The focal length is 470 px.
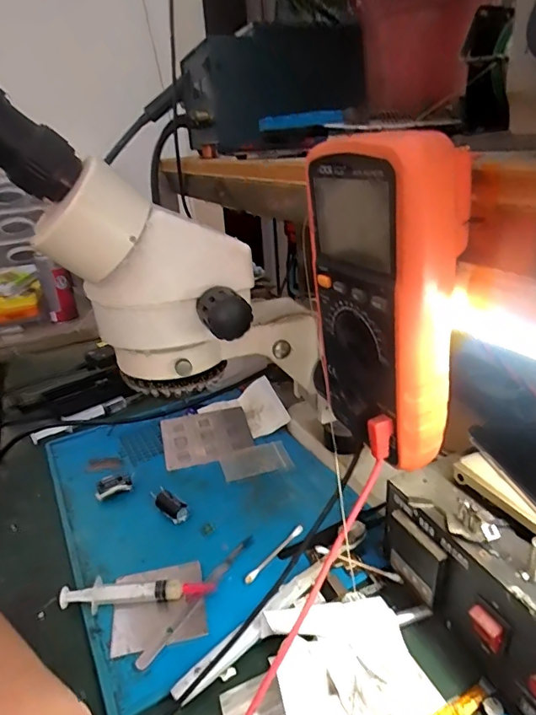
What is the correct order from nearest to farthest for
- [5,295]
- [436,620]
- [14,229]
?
[436,620]
[5,295]
[14,229]

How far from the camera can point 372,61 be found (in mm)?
510

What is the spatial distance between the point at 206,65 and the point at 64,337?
1.677 ft

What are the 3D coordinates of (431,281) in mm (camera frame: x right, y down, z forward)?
(78, -36, 223)

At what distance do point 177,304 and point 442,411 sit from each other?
0.18 metres

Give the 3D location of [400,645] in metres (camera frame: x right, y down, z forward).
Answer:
(0.088, 0.192, 0.312)

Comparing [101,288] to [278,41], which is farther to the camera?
[278,41]

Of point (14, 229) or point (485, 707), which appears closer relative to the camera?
point (485, 707)

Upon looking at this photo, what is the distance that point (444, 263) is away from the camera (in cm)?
22.3

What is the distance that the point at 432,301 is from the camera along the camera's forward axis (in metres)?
0.23

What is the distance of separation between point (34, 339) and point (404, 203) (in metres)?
0.78

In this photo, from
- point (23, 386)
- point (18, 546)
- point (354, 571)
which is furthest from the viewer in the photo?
point (23, 386)

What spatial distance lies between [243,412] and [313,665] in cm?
31.7

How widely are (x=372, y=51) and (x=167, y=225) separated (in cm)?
36.7

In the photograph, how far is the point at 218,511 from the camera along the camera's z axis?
0.44 meters

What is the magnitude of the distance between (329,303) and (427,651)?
0.791ft

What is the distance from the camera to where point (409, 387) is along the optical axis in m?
0.24

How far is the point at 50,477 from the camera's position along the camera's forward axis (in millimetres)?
495

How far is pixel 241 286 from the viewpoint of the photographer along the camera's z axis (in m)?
0.33

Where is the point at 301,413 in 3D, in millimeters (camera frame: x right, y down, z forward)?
(40, 67, 556)

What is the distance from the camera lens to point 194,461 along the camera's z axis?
20.10 inches

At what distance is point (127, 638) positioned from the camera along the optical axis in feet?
1.07

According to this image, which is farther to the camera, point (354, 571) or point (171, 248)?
point (354, 571)
